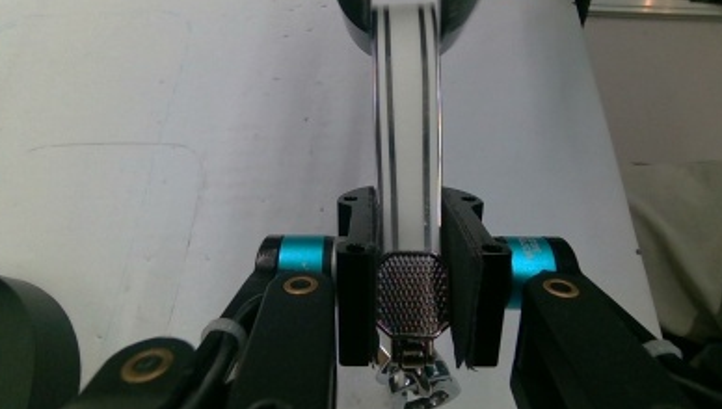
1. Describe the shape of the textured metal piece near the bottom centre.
rectangular with cut corners
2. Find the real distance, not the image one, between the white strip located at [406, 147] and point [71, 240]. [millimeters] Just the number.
255
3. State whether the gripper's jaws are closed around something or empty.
closed around something
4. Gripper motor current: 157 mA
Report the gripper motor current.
The gripper motor current is 157 mA.
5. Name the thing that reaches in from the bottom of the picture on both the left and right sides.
a robot gripper
